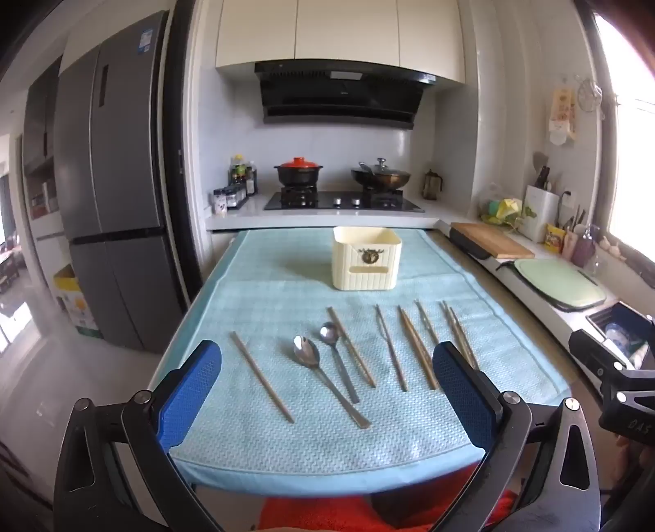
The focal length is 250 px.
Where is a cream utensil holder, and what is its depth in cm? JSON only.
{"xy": [364, 253], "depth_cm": 58.7}
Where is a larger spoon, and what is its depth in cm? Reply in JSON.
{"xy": [306, 351], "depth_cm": 42.3}
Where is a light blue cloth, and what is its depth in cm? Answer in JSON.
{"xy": [269, 290], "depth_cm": 62.9}
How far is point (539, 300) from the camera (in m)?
0.48
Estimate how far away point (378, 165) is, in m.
1.24
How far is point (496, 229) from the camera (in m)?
0.97
